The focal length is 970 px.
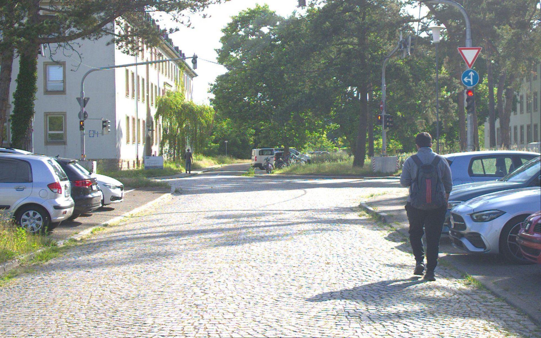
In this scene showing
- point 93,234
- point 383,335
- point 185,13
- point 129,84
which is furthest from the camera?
point 129,84

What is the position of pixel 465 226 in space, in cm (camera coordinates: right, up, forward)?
(275, -85, 1348)

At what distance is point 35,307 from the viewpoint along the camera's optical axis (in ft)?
31.5

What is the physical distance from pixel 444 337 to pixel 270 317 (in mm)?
1622

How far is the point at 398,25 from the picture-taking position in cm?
5524

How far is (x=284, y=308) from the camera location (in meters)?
9.33

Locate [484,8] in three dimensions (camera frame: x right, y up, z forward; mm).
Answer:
(11465, 8339, 51379)

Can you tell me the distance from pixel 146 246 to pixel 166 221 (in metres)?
5.58

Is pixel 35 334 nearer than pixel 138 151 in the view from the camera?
Yes

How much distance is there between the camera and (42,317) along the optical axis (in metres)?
8.93

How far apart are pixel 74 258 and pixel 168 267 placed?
2429 millimetres

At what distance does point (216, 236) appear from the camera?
1716cm

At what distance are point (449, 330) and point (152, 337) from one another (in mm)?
2534

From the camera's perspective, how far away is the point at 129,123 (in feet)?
225

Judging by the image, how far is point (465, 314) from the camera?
9247mm

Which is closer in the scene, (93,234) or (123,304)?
(123,304)

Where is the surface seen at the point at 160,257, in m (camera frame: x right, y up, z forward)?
(-1.55, -1.30, 13.75)

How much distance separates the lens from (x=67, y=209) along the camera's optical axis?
17.7 m

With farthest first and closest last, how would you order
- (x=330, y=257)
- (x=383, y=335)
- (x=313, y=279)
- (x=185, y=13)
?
(x=185, y=13)
(x=330, y=257)
(x=313, y=279)
(x=383, y=335)

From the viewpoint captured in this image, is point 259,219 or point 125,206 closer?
point 259,219

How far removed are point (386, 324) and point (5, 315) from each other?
3682 mm

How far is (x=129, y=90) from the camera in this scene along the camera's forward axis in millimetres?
68265

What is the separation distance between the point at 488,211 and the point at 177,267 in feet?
13.9
